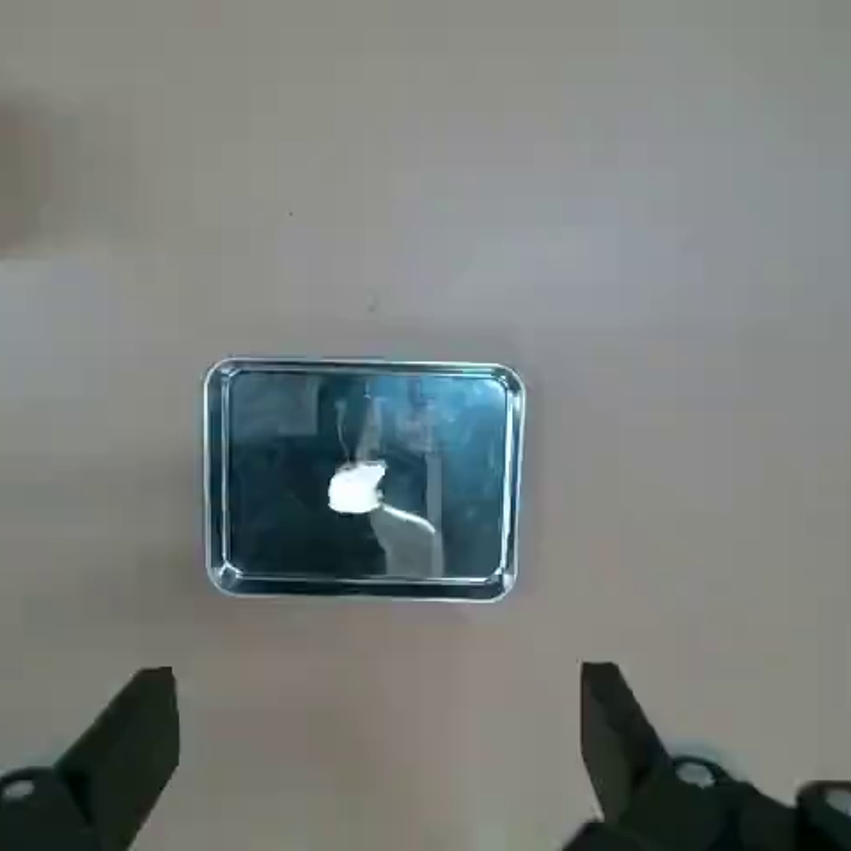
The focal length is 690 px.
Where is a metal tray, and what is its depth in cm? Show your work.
Position in the image: (364, 481)
Edges: (205, 475), (517, 483)
Span in the image = sqrt((517 - 205)^2 + (483 - 475)^2) = 312 px
Real span: about 26.7 cm
Depth = focal length * real span / span in the image = 690 * 26.7 / 312 = 59.0 cm
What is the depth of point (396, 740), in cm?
62.2
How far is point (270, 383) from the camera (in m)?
0.578
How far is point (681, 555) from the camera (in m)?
0.603
